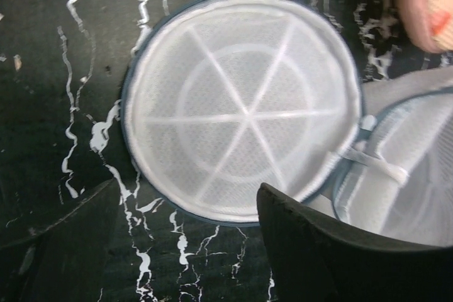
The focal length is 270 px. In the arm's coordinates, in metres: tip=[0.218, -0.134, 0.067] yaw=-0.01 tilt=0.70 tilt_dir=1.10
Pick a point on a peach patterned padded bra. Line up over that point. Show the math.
Peach patterned padded bra: pixel (431, 17)
Going straight down, the gripper lands at: (168, 167)
Offset right in the picture ≈ 0.190 m
Offset up in the picture ≈ 0.099 m
Picture right, in the arm's axes = (cos(yaw), sin(yaw)) = (cos(-0.01), sin(-0.01)) = (1.000, -0.010)
Picture up, in the arm's axes = (-sin(yaw), cos(yaw)) = (0.010, 1.000)
Move = offset right × picture right + offset up × picture up = 0.190 × (1.000, -0.010) + 0.099 × (0.010, 1.000) = (0.191, 0.097) m
Target = tip + move = (0.218, -0.134) + (0.191, 0.097) = (0.409, -0.037) m
Length of the move = √(0.191² + 0.097²) = 0.214 m
Lined up to begin with (within 0.02 m)? 0.214 ≥ 0.02, so no
